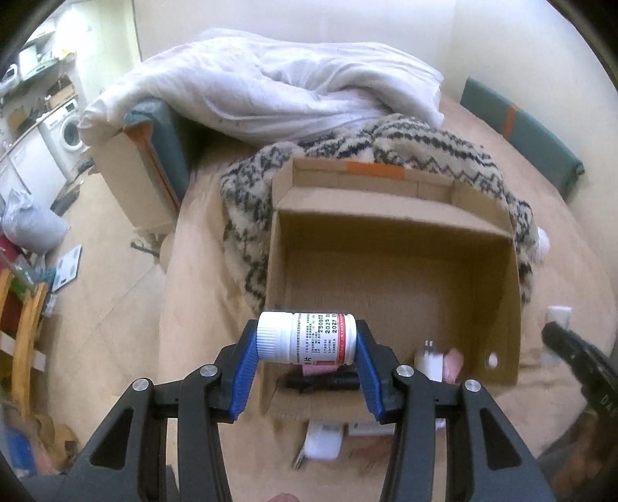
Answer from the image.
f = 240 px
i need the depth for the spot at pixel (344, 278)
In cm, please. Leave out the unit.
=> 30.2
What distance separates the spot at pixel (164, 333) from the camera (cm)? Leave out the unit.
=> 29.5
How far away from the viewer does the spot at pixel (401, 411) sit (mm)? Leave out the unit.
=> 63
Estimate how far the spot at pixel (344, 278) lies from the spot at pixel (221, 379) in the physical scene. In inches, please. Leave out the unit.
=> 9.5
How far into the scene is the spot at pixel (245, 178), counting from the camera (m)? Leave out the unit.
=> 0.369
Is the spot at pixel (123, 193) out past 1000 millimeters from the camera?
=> No.
